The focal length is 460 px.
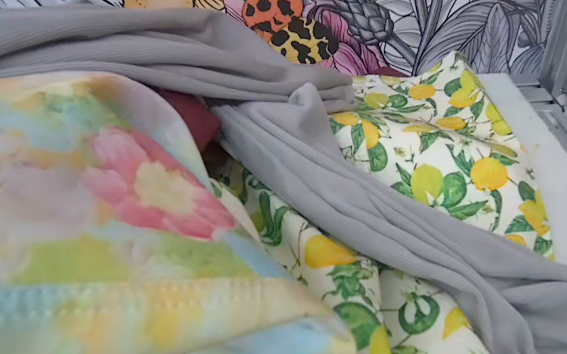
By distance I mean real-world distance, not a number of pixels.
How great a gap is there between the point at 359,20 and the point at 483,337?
12.91 inches

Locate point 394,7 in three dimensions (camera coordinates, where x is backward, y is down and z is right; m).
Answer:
(-0.419, -0.147, 0.107)

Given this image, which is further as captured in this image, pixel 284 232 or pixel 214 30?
pixel 214 30

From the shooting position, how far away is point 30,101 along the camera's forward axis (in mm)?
138

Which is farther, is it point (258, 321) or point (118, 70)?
point (118, 70)

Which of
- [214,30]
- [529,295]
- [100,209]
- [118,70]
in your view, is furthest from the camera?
[214,30]

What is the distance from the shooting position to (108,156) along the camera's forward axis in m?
0.136

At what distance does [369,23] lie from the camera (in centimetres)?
42.8

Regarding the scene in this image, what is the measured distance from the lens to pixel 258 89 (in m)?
0.247

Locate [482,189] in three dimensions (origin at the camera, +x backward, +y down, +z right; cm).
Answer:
(-26.5, 0.8, 12.5)

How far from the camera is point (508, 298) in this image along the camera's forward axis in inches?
6.58

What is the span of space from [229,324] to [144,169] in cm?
5.2

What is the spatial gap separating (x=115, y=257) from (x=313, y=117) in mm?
161

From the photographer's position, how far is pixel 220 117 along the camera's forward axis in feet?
0.762

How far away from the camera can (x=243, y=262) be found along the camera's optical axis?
12.2 cm

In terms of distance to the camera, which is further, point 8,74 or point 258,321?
point 8,74

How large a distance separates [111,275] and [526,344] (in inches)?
5.96

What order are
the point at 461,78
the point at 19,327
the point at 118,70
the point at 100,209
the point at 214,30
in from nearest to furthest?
1. the point at 19,327
2. the point at 100,209
3. the point at 118,70
4. the point at 214,30
5. the point at 461,78

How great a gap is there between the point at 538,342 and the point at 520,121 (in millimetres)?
240

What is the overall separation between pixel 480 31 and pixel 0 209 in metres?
0.434

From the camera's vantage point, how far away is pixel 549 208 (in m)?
0.279

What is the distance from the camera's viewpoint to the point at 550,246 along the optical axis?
0.241 m

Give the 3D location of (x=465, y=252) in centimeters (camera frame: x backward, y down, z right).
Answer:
(-17.8, 3.0, 7.6)
